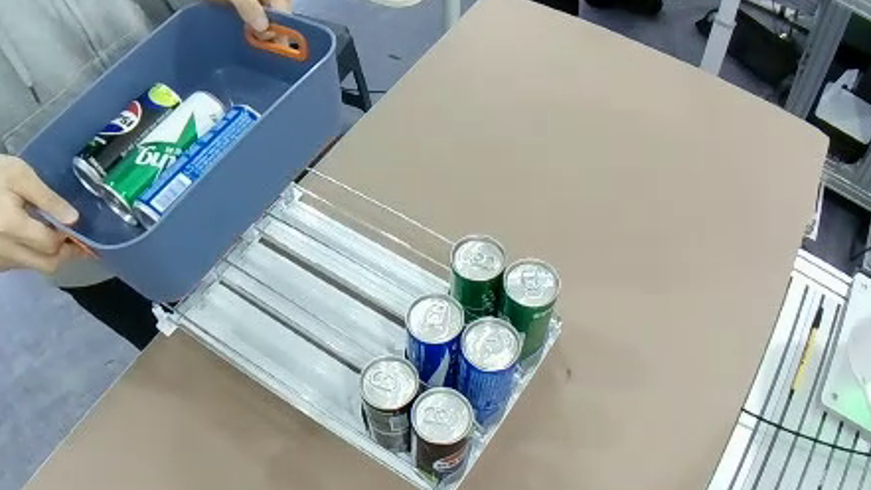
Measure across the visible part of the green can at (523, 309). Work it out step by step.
Real size ≈ 4.7 cm
Edge pixels: (502, 308), (553, 311)
Size in pixels = √((553 - 502)² + (311 - 308)²) = 51 px
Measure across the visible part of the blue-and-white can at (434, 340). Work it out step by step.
Real size ≈ 4.5 cm
Edge pixels: (407, 340), (459, 340)
Size in pixels = 459 - 407 = 52 px
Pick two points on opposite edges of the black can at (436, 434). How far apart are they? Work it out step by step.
Real size ≈ 4.8 cm
Edge pixels: (413, 434), (471, 434)
Size in pixels = 471 - 413 = 58 px
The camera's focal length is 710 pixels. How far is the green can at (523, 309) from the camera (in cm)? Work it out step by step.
Depth = focal length × real size / size in pixels = 710 × 4.7 / 51 = 65.4 cm
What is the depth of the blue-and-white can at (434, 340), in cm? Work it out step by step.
Depth = focal length × real size / size in pixels = 710 × 4.5 / 52 = 61.4 cm
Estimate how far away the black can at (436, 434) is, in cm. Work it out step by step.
Depth = focal length × real size / size in pixels = 710 × 4.8 / 58 = 58.8 cm
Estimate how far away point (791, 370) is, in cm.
84.6
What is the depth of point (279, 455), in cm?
70.7
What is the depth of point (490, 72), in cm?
97.8
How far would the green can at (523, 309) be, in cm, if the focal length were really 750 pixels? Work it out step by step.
Depth = focal length × real size / size in pixels = 750 × 4.7 / 51 = 69.1 cm
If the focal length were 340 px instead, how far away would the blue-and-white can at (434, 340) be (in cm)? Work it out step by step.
Depth = focal length × real size / size in pixels = 340 × 4.5 / 52 = 29.4 cm
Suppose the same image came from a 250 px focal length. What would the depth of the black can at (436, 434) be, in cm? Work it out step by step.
Depth = focal length × real size / size in pixels = 250 × 4.8 / 58 = 20.7 cm
